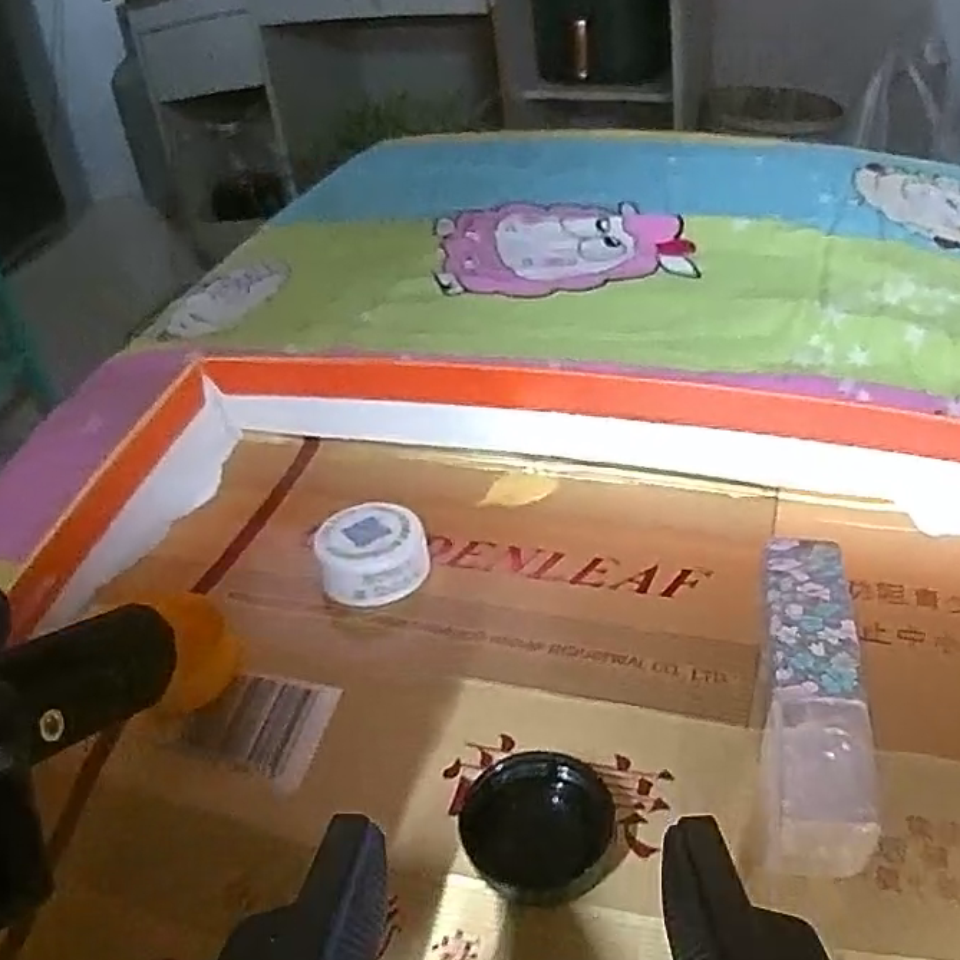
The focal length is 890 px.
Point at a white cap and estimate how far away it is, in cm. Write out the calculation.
Location: (372, 557)
Edge pixels: (315, 569), (427, 541)
Size in the image = √((427 - 315)² + (569 - 541)²) = 115 px
Actual size ≈ 3.0 cm
Depth = focal length × actual size / size in the image = 890 × 3.0 / 115 = 23.2 cm
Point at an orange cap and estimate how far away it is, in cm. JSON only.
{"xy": [204, 655], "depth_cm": 20.2}
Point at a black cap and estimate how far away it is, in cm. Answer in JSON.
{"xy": [538, 825], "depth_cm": 16.8}
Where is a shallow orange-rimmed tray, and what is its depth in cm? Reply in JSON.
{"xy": [663, 391], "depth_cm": 23.5}
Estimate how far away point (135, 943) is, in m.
0.170
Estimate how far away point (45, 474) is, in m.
0.293
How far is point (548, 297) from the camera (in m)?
0.342
